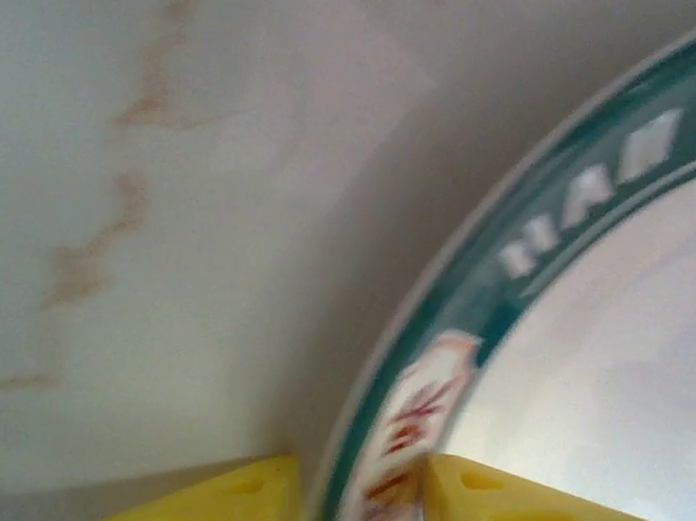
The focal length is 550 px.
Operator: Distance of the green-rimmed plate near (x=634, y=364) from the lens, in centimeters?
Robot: 10.5
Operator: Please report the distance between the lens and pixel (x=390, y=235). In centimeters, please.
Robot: 7.8
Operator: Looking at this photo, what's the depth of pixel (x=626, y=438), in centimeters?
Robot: 11.2
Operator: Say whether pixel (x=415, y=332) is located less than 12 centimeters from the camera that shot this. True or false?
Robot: true
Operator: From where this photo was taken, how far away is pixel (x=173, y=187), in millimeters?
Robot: 66
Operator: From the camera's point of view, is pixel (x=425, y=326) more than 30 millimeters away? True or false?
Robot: true
